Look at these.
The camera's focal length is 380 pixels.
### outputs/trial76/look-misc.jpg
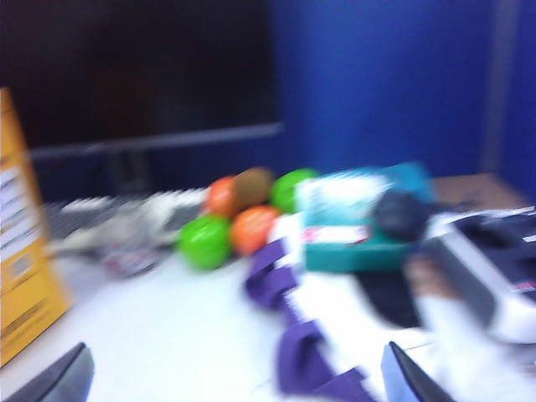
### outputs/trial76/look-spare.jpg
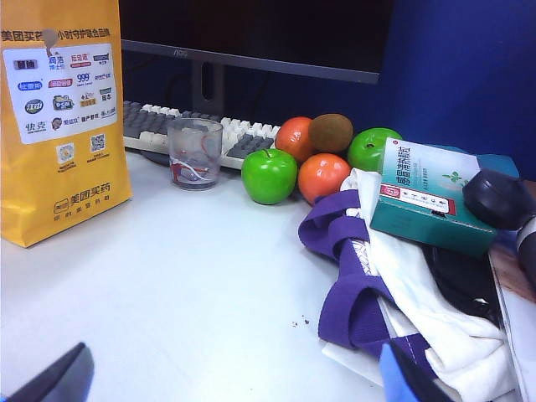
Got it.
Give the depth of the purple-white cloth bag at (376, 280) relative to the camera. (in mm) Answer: 325 mm
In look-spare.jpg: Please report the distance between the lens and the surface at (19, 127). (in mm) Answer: 356 mm
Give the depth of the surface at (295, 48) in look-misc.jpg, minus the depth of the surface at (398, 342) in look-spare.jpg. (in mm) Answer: 377 mm
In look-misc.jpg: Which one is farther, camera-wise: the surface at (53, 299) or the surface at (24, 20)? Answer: the surface at (24, 20)
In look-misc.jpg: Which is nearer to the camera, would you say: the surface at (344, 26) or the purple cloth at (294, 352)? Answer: the purple cloth at (294, 352)
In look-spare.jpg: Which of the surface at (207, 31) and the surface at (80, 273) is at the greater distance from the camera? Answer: the surface at (207, 31)
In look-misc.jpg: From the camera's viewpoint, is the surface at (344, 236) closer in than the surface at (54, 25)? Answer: yes
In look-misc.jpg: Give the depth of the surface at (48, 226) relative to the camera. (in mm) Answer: 698 mm
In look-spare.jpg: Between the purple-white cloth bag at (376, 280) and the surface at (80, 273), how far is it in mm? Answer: 286 mm
